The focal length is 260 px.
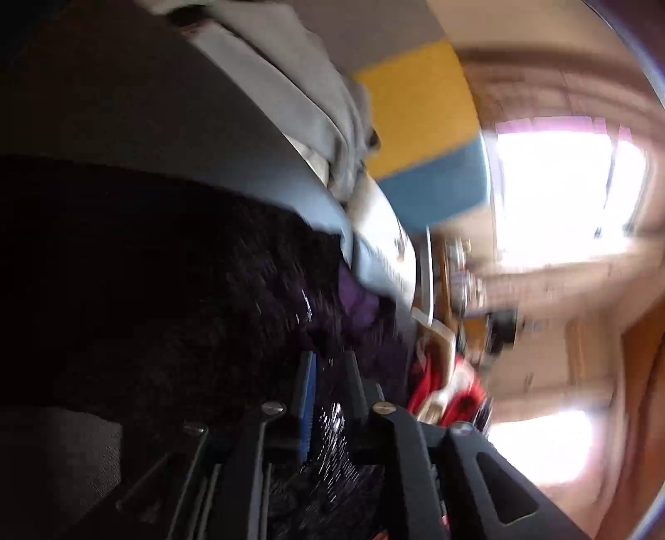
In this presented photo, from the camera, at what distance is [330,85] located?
438 mm

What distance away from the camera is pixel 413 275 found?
0.946 meters

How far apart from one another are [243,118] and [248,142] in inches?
1.25

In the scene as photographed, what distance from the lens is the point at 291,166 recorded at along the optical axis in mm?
281

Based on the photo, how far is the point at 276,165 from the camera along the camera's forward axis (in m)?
0.258

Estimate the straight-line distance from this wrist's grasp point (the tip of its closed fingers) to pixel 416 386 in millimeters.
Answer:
500

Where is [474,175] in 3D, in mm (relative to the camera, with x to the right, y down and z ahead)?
(577, -428, 827)

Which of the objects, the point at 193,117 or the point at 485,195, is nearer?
the point at 193,117

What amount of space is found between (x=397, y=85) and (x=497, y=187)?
926mm

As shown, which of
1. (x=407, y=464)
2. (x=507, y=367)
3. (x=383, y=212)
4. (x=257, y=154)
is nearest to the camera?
(x=407, y=464)

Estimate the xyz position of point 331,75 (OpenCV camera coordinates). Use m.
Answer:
(0.004, -0.477, 0.438)

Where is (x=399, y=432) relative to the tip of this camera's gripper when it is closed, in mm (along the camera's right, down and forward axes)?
(23, 13, -62)

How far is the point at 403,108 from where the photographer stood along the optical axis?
0.613 metres

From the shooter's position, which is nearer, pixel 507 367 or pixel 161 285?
pixel 161 285

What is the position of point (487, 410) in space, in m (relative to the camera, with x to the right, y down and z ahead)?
(0.416, 0.336, 0.513)

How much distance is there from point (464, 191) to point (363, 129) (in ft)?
1.840

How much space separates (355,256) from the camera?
1.307ft

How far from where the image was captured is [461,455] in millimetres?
55

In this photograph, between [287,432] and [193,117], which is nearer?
[287,432]

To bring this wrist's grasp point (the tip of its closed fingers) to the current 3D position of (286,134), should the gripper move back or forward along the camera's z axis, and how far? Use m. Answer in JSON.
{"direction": "forward", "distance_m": 0.281}

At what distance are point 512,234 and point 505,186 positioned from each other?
465 mm

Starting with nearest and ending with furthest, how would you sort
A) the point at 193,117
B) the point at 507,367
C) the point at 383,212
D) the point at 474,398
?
1. the point at 193,117
2. the point at 474,398
3. the point at 383,212
4. the point at 507,367

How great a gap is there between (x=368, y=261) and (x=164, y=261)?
33.9 cm

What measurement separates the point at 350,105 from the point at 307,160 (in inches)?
8.23

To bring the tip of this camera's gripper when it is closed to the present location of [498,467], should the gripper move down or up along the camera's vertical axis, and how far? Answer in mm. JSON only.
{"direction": "down", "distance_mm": 19}

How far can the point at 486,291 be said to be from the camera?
1633 millimetres

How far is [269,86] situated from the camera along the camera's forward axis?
0.342 meters
